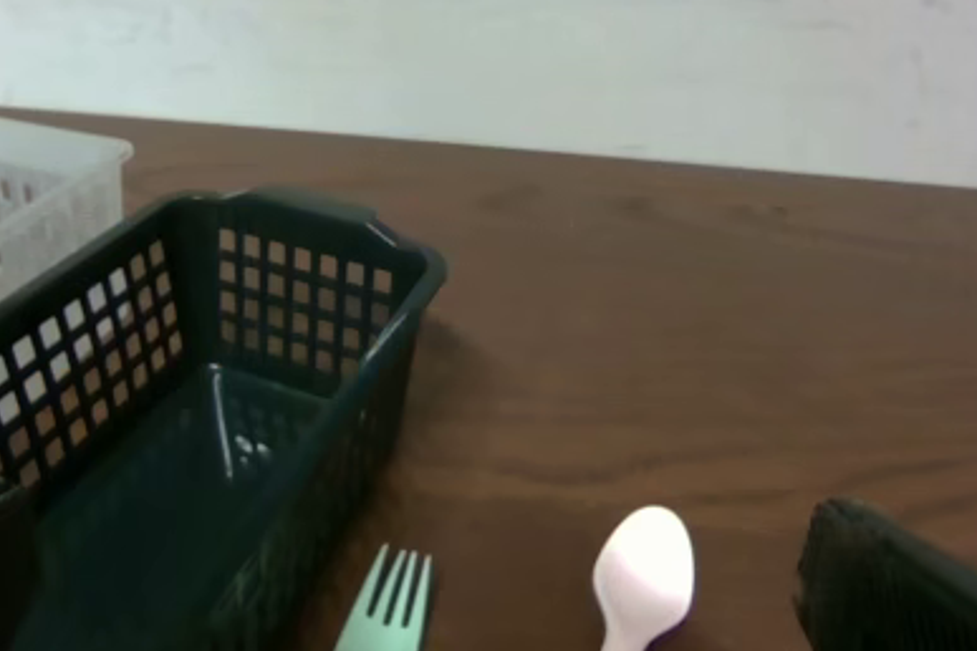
Tell me whether the jaws would still fall short of the fork once pushed 0.061 m along their axis. Write 1 for yes and 0 for no. 1
how far left right up down to get on the fork
A rough figure will do. 0.01 m to the left / 0.15 m down
